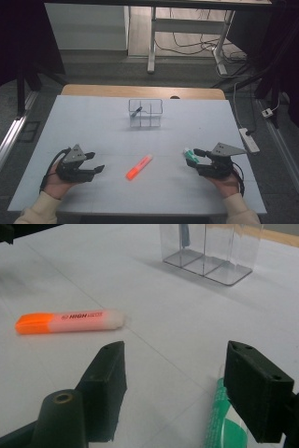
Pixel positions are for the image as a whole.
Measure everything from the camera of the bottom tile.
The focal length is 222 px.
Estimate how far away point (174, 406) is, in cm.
17.0
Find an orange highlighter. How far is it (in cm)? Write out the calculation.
Location: (70, 322)
Opposite edges: (15, 325), (123, 318)
Size in pixels = √((123 − 15)² + (325 − 318)²) = 108 px
True size ≈ 12.0 cm
Distance = focal length × true size ÷ size in pixels = 222 × 12.0 ÷ 108 = 24.7 cm
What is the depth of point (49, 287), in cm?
32.3
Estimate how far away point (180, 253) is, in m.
0.310
